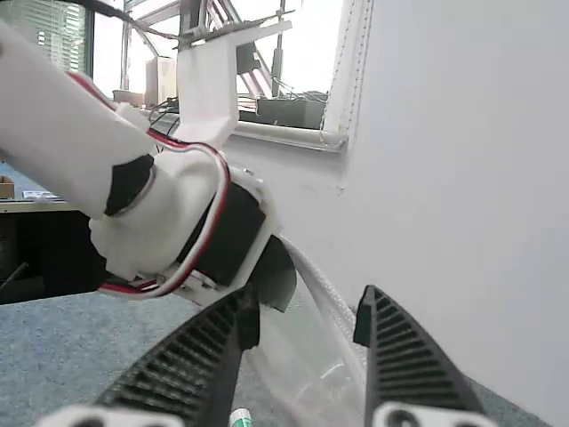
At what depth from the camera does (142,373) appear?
85 millimetres

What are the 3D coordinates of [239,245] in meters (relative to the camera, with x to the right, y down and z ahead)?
(-0.024, 0.014, 0.178)

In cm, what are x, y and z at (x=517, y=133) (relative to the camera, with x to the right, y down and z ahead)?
(26.9, -9.5, 48.0)

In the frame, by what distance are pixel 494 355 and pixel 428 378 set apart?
50.5 centimetres

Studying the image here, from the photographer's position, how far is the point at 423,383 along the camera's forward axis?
85 millimetres

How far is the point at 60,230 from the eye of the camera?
1540 mm

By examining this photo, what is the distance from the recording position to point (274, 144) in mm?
874

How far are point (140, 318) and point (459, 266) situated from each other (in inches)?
17.53

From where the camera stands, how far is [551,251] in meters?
0.456

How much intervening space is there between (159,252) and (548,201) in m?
0.448

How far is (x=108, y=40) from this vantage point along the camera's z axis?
2459 millimetres

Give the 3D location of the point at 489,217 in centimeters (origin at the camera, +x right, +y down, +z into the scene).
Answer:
(25.1, 0.5, 51.2)

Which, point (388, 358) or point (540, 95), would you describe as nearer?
point (388, 358)

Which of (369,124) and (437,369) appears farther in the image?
(369,124)

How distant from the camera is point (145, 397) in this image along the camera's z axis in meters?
0.080

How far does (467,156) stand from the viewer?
1.748ft

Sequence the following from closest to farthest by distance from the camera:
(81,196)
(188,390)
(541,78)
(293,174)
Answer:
(188,390), (81,196), (541,78), (293,174)

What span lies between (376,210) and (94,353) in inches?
17.61

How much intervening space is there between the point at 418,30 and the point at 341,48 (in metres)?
0.164

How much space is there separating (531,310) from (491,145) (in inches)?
8.07

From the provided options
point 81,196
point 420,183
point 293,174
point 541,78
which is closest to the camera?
point 81,196

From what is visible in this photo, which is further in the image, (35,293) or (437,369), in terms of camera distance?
(35,293)

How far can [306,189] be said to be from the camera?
793mm
